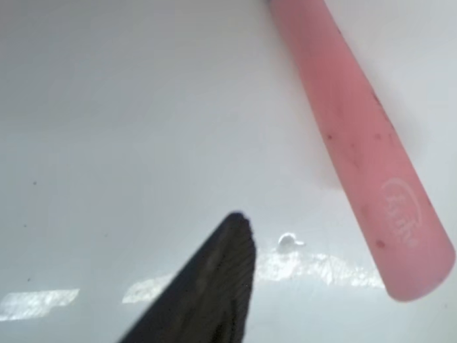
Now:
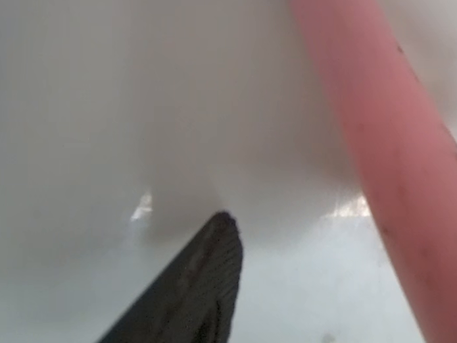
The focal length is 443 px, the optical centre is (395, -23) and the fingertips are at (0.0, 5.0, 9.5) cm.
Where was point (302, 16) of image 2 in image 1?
[278, 13]
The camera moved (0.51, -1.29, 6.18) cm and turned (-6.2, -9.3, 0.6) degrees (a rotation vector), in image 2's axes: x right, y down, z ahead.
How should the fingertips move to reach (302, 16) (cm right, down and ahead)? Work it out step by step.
Same point in image 1: (278, 13)
Lens distortion: small
Without the rotation = (278, 13) rotated by (6.2, 9.3, -0.6) degrees = (353, -35)
Parallax in x = 353 - 302 = 51 px
Pixels from centre = 353 - 395 = -42 px
Depth = (focal length · move right - pixels from centre · move ahead) / parallax = (443 · 0.51 - (-42) · 6.18) / 51 = (225.93 - (-259.56)) / 51 = 485.49 / 51 = 9.5 cm
Right of the camera = (x - centre x) · depth / focal length = (302 - 395) · 9.5 / 443 = -2.0 cm
Down from the camera = (y - centre y) · depth / focal length = (16 - (-23)) · 9.5 / 443 = 0.8 cm
Offset = (right, down, depth) - fingertips = (-2.0, 0.8, 9.5) - (0.0, 5.0, 9.5) = (-2.0, -4.2, 0.0) cm
Between the fingers? no
